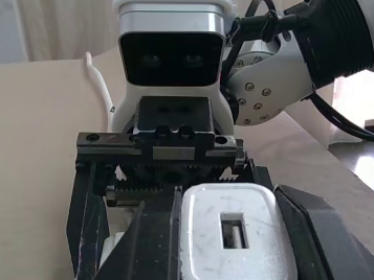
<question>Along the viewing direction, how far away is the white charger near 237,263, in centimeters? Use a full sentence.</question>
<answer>From the lens, the white charger near 237,263 is about 7.6 cm away.</answer>
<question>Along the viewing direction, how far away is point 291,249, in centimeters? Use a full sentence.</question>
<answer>From the lens, point 291,249 is about 7.9 cm away.</answer>
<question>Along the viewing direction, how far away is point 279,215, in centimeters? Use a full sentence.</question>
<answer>From the lens, point 279,215 is about 8.8 cm away.</answer>
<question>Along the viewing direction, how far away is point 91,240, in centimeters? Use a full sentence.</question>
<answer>From the lens, point 91,240 is about 15.1 cm away.</answer>
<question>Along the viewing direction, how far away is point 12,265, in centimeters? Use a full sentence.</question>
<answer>From the lens, point 12,265 is about 19.9 cm away.</answer>
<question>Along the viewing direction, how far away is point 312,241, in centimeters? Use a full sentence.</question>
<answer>From the lens, point 312,241 is about 7.1 cm away.</answer>
